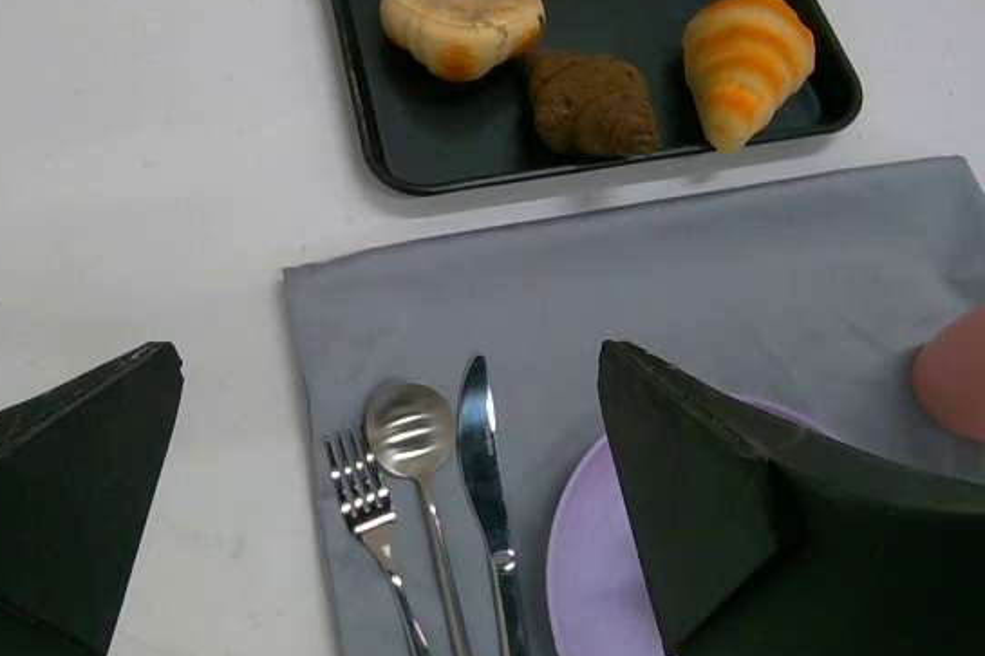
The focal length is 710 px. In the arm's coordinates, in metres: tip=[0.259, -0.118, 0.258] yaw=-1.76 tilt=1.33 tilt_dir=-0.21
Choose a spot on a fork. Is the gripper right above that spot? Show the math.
Fork: at (364, 499)
Going straight down, the gripper lands at: (378, 506)
Error right in the picture ≈ -0.007 m
Error up in the picture ≈ 0.004 m
Picture right, in the arm's axes = (cos(yaw), sin(yaw)) = (cos(-1.76), sin(-1.76)) = (-0.188, -0.982)
Picture up, in the arm's axes = (-sin(yaw), cos(yaw)) = (0.982, -0.188)
Move = error right × picture right + error up × picture up = -0.007 × (-0.188, -0.982) + 0.004 × (0.982, -0.188) = (0.005, 0.006) m
Target = tip + move = (0.259, -0.118) + (0.005, 0.006) = (0.264, -0.112) m
Length of the move = √(0.005² + 0.006²) = 0.008 m
Lined up (within 0.02 m)? 0.008 < 0.02, so yes
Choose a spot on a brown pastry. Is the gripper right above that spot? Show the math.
Brown pastry: at (590, 98)
Going straight down, the gripper lands at: (378, 506)
Error right in the picture ≈ 0.122 m
Error up in the picture ≈ 0.225 m
Picture right, in the arm's axes = (cos(yaw), sin(yaw)) = (cos(-1.76), sin(-1.76)) = (-0.188, -0.982)
Picture up, in the arm's axes = (-sin(yaw), cos(yaw)) = (0.982, -0.188)
Move = error right × picture right + error up × picture up = 0.122 × (-0.188, -0.982) + 0.225 × (0.982, -0.188) = (0.198, -0.162) m
Target = tip + move = (0.259, -0.118) + (0.198, -0.162) = (0.457, -0.280) m
Length of the move = √(0.198² + (-0.162)²) = 0.256 m
Lined up (within 0.02 m)? 0.256 ≥ 0.02, so no
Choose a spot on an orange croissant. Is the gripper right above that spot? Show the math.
Orange croissant: at (750, 53)
Going straight down, the gripper lands at: (378, 506)
Error right in the picture ≈ 0.228 m
Error up in the picture ≈ 0.262 m
Picture right, in the arm's axes = (cos(yaw), sin(yaw)) = (cos(-1.76), sin(-1.76)) = (-0.188, -0.982)
Picture up, in the arm's axes = (-sin(yaw), cos(yaw)) = (0.982, -0.188)
Move = error right × picture right + error up × picture up = 0.228 × (-0.188, -0.982) + 0.262 × (0.982, -0.188) = (0.214, -0.273) m
Target = tip + move = (0.259, -0.118) + (0.214, -0.273) = (0.473, -0.391) m
Length of the move = √(0.214² + (-0.273)²) = 0.347 m
Lined up (within 0.02 m)? 0.347 ≥ 0.02, so no
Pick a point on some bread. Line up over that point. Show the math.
Bread: at (461, 17)
Going straight down, the gripper lands at: (378, 506)
Error right in the picture ≈ 0.048 m
Error up in the picture ≈ 0.281 m
Picture right, in the arm's axes = (cos(yaw), sin(yaw)) = (cos(-1.76), sin(-1.76)) = (-0.188, -0.982)
Picture up, in the arm's axes = (-sin(yaw), cos(yaw)) = (0.982, -0.188)
Move = error right × picture right + error up × picture up = 0.048 × (-0.188, -0.982) + 0.281 × (0.982, -0.188) = (0.267, -0.100) m
Target = tip + move = (0.259, -0.118) + (0.267, -0.100) = (0.526, -0.218) m
Length of the move = √(0.267² + (-0.100)²) = 0.285 m
Lined up before the move (within 0.02 m)? 0.285 ≥ 0.02, so no
